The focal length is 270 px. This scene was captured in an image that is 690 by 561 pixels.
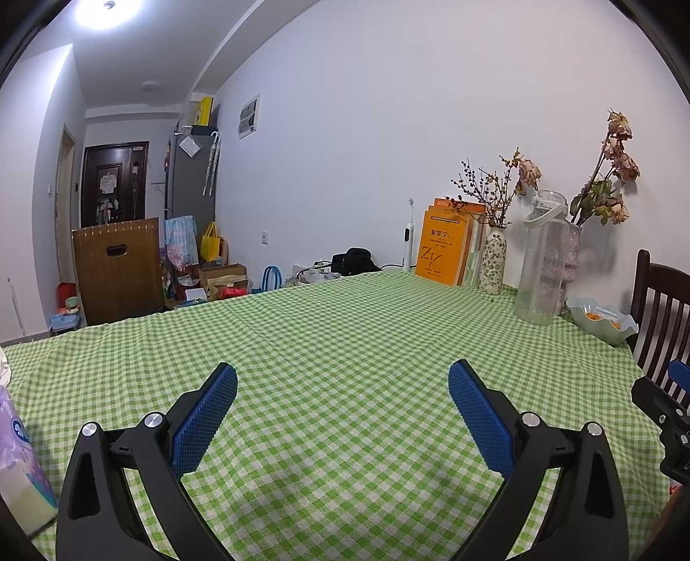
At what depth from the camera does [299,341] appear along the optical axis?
368 mm

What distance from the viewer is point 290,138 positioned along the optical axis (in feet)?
4.658

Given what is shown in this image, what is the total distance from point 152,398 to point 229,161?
2.495m

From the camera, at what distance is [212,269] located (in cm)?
198.6

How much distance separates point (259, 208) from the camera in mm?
1805

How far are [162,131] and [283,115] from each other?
10.667 feet

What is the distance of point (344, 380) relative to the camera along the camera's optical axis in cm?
28.8

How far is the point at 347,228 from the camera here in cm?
120.7

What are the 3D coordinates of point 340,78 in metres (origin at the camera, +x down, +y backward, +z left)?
(-1.097, -1.050, 0.004)

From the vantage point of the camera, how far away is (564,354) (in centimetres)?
33.0

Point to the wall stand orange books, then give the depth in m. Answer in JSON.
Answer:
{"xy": [444, 254], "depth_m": 0.744}

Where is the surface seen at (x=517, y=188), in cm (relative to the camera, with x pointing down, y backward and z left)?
(-30.9, -62.8, -53.3)

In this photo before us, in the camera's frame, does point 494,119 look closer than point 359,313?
No

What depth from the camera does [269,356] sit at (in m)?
0.321

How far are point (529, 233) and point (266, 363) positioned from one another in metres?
0.554

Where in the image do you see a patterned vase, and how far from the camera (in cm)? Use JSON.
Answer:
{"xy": [491, 260], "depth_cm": 64.3}

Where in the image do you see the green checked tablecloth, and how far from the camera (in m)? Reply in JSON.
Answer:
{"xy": [346, 345], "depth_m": 0.371}

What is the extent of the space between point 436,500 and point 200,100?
3.873 metres

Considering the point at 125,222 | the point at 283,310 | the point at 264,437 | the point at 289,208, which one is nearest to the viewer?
the point at 264,437

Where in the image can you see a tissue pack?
(16, 465)

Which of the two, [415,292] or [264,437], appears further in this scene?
[415,292]
